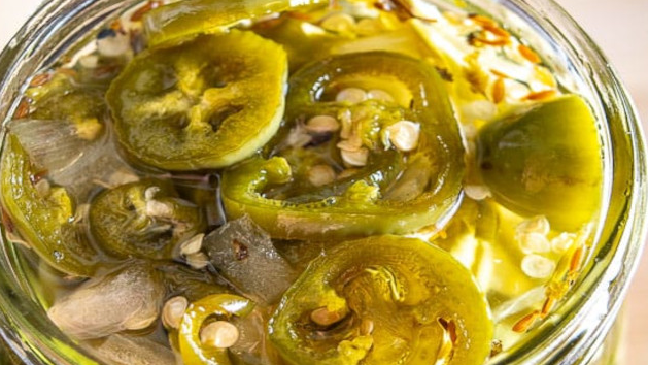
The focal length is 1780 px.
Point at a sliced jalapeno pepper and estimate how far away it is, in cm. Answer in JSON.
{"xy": [355, 153], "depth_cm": 21.1}
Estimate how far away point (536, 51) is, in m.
0.232
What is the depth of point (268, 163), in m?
0.208
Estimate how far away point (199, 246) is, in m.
0.205
